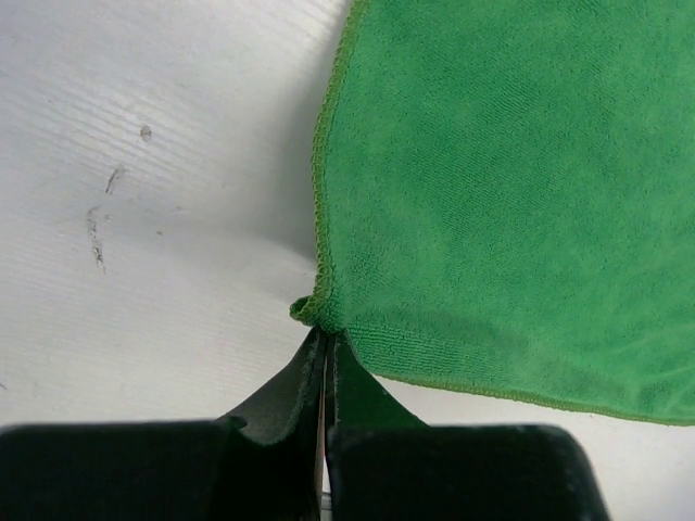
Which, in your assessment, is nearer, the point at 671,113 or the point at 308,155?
the point at 308,155

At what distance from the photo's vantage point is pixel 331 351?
0.120 metres

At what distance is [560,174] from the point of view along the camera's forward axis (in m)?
0.193

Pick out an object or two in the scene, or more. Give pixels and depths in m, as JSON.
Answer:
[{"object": "green towel", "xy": [510, 207], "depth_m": 0.192}]

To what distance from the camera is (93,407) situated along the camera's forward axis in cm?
20.5

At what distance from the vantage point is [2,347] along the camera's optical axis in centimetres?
18.2

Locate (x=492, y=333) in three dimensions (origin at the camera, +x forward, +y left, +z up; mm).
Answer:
(218, -71, -36)

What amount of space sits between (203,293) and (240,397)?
0.065 m

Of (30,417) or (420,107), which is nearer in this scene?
(420,107)

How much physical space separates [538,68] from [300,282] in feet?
0.446

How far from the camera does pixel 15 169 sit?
0.153 metres

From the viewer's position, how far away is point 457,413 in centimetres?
26.2

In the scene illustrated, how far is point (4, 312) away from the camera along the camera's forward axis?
17.5cm

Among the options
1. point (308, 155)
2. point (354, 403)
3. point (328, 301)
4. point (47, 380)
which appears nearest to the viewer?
point (354, 403)

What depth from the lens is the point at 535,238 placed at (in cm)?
20.3

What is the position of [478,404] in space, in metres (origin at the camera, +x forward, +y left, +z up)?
(0.264, -0.077, -0.088)

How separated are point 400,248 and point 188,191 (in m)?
0.089

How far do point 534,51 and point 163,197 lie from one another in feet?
0.522
